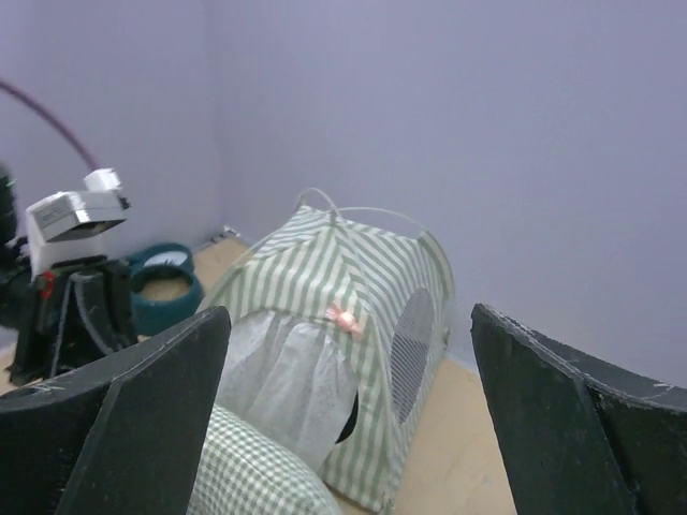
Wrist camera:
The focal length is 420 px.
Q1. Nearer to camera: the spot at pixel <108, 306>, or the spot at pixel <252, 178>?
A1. The spot at pixel <108, 306>

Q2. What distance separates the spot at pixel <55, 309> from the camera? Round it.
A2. 31 cm

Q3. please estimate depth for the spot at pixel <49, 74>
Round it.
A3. 67 cm

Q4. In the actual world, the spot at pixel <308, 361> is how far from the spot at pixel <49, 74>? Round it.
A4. 63 cm

